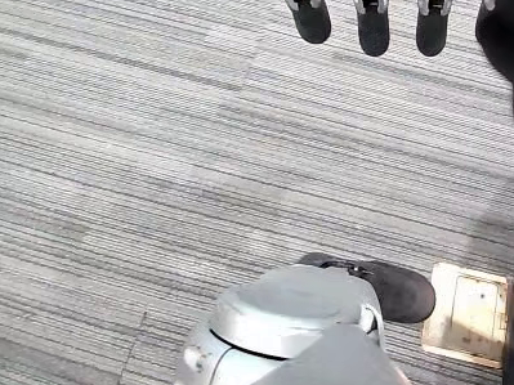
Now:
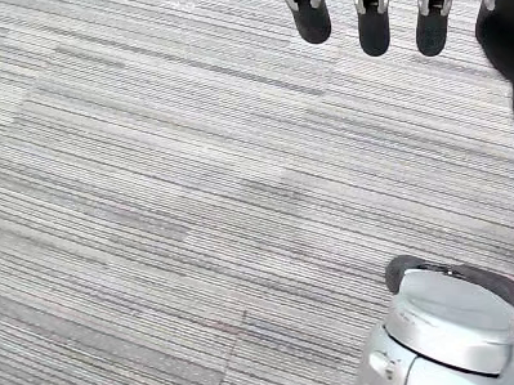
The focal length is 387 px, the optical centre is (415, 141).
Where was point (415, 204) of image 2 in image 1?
[329, 201]
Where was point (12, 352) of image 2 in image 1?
out of view
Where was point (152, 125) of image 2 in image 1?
[53, 120]
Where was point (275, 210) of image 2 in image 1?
[181, 209]
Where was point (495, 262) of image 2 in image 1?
[405, 257]
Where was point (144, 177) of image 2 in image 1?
[43, 174]
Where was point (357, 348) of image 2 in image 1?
hidden
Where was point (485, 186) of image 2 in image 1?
[399, 182]
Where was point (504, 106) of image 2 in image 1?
[422, 104]
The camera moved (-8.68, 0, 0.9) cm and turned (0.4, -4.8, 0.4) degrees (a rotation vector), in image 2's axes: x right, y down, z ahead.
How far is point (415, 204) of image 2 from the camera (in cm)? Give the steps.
Match in image 1: (329, 201)
Lens distortion: small
Without the rotation = (329, 201) rotated by (-0.4, 4.8, -0.4) degrees = (363, 203)
Parallax in x = 363 − 415 = -52 px
Pixels from centre = 363 − 415 = -52 px
Depth = (focal length × move right − pixels from centre × move ahead) ÷ parallax = (387 × (-8.68) − (-52) × 0.9) ÷ (-52) = (-3359.16 − (-46.8)) ÷ (-52) = -3312.36 ÷ (-52) = 63.7 cm
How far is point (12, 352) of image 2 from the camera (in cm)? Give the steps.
Match in image 1: out of view, so can't triangulate
Estimated depth ≈ 57.5 cm
